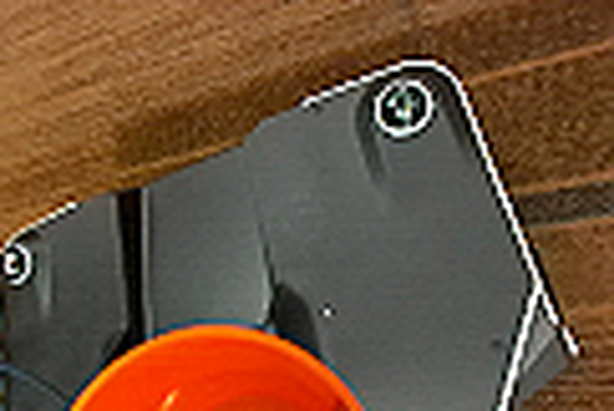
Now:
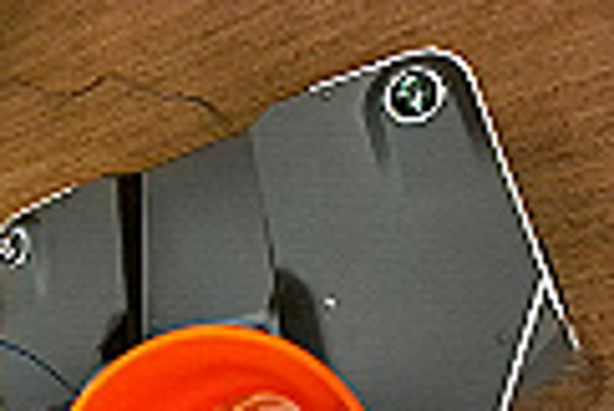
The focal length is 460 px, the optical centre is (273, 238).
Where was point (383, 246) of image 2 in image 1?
[377, 255]
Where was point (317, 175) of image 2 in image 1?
[311, 187]
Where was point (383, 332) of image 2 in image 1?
[379, 341]
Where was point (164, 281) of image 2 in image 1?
[165, 296]
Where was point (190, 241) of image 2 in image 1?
[189, 255]
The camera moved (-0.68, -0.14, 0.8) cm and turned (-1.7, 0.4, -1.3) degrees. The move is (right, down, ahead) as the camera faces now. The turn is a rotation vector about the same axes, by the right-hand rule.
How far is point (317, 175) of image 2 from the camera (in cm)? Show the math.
Same point in image 1: (311, 187)
Lens distortion: small
With the camera's turn undone = (311, 187) rotated by (1.7, -0.4, 1.3) degrees = (309, 174)
Parallax in x = 309 - 317 = -8 px, too small to triangulate
Estimated depth ≈ 47.1 cm
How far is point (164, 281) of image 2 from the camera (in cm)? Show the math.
Same point in image 1: (165, 296)
Lens distortion: small
With the camera's turn undone = (165, 296) rotated by (1.7, -0.4, 1.3) degrees = (161, 280)
Parallax in x = 161 - 164 = -3 px, too small to triangulate
Estimated depth ≈ 56.2 cm
